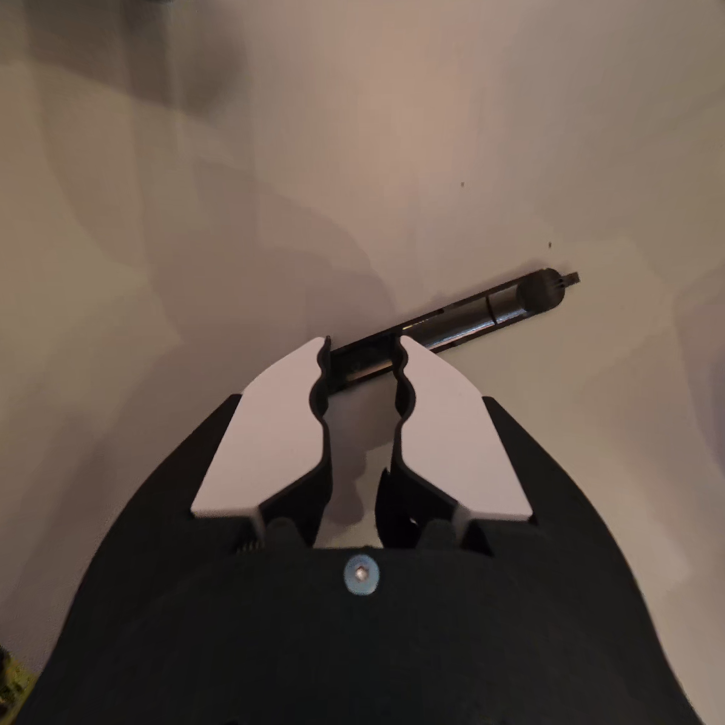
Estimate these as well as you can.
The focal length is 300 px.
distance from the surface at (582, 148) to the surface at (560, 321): 7.9 cm
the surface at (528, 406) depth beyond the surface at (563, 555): 9.5 cm
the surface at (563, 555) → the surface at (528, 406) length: 10.7 cm
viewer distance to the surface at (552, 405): 15.2 cm
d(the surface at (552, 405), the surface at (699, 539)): 11.0 cm
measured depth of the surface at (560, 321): 14.8 cm
